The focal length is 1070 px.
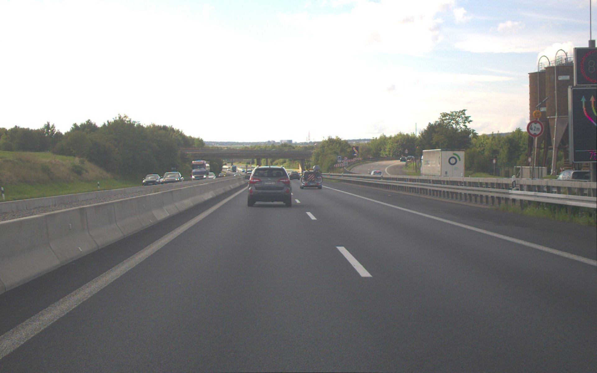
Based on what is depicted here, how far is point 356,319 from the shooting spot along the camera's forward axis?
10.9m

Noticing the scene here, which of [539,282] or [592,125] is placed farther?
[592,125]

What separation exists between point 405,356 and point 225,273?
7.00m

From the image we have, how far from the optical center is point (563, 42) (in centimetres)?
3491

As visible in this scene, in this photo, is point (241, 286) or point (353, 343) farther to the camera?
point (241, 286)

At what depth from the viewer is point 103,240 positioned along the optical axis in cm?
1986

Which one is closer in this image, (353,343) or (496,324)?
(353,343)

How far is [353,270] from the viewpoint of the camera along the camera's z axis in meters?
16.1

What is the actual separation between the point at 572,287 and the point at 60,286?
6647mm

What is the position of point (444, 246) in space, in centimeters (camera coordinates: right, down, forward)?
(295, 126, 2119)

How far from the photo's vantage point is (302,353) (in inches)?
352

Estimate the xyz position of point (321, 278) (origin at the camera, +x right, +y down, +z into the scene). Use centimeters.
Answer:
(35, 133, 1483)

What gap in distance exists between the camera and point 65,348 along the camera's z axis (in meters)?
9.00

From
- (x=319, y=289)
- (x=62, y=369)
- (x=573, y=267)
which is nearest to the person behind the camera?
(x=62, y=369)

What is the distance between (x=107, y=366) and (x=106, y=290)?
520cm

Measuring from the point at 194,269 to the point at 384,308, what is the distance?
5.07 meters

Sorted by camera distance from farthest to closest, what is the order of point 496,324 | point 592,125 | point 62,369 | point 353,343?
point 592,125 > point 496,324 > point 353,343 > point 62,369

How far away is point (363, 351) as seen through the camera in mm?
9006

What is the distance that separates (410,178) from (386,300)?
67.6m

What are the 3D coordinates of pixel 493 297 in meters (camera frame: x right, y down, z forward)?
(2.34, 1.36, 12.67)

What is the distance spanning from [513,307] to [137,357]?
4.97m

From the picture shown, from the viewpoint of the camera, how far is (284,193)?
42748 mm

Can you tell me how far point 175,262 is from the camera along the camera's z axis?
17.4m
